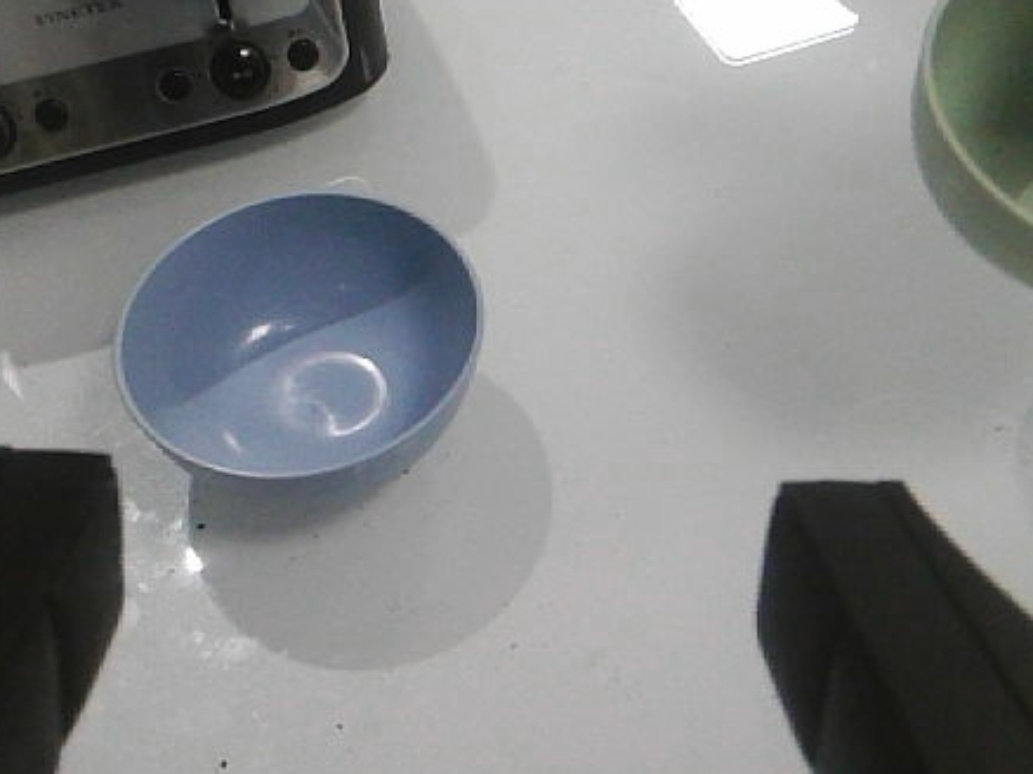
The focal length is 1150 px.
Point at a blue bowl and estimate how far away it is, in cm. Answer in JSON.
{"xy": [298, 343], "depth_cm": 47.6}
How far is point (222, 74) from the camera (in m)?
0.531
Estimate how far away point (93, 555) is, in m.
0.102
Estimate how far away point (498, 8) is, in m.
0.633
